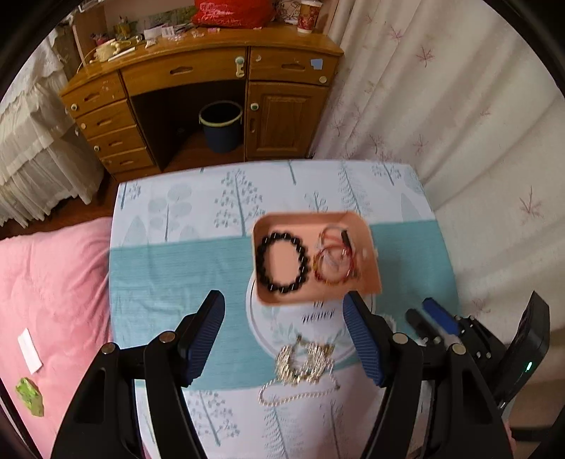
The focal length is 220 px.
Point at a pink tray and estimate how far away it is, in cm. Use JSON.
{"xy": [371, 247], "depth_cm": 30.6}
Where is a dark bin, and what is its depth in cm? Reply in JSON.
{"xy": [221, 125], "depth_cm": 96.7}
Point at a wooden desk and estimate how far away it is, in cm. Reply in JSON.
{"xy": [198, 88], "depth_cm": 95.1}
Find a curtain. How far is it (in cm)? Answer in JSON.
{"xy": [441, 106], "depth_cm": 32.8}
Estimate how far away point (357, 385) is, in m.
0.27
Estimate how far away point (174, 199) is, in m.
0.34
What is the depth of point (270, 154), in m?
1.11
